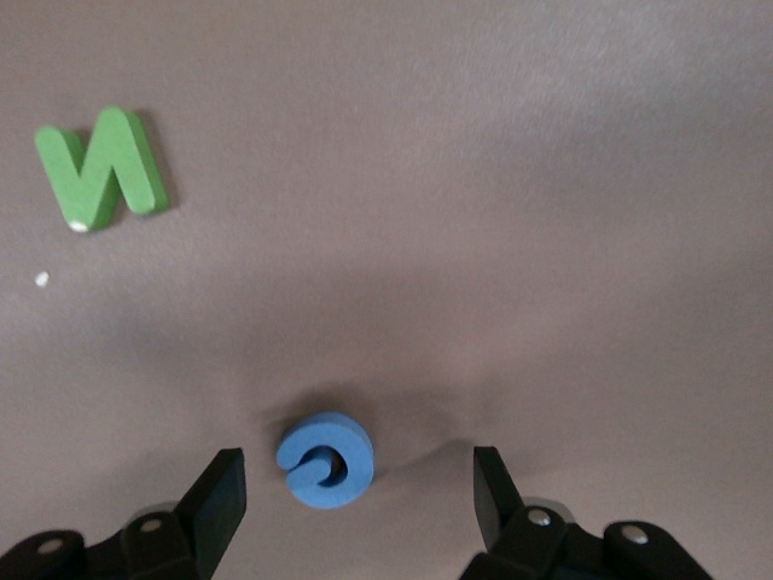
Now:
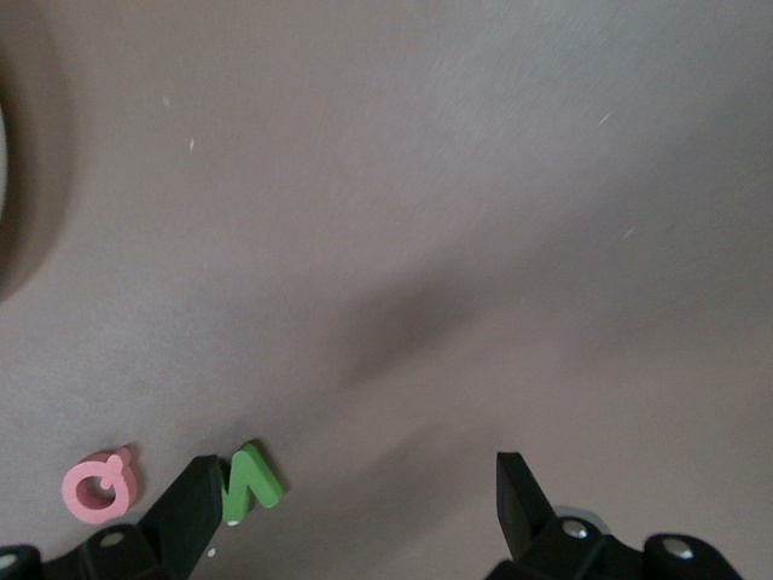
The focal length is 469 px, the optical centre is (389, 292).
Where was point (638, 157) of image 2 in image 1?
out of view
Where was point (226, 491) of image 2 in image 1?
[78, 172]
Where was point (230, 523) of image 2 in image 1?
[73, 225]
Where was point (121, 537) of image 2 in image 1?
on the gripper
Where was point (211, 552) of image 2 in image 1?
[42, 276]
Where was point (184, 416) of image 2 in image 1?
[40, 41]
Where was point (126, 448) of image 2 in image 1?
out of view
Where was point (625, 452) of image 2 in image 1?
[680, 265]
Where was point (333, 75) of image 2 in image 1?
out of view
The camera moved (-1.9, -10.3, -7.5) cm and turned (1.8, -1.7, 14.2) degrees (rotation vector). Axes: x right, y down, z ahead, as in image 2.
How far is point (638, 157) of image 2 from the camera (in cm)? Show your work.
Same point in image 1: out of view, so can't triangulate
Depth by eye ≈ 19.9 cm
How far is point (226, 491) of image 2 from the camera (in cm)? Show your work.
Same point in image 1: (78, 172)
Lens distortion: small
With the camera's turn undone = (78, 172) rotated by (-1.8, 1.7, -14.2) degrees = (81, 266)
Shift in y = 266 − 491 = -225 px
Pixels from centre = 266 − 292 = -26 px
Depth = (focal length × move down − pixels from centre × move ahead) / shift = (469 × (-10.3) − (-26) × (-7.5)) / (-225) = (-4830.7 − 195) / (-225) = -5025.7 / (-225) = 22.3 cm
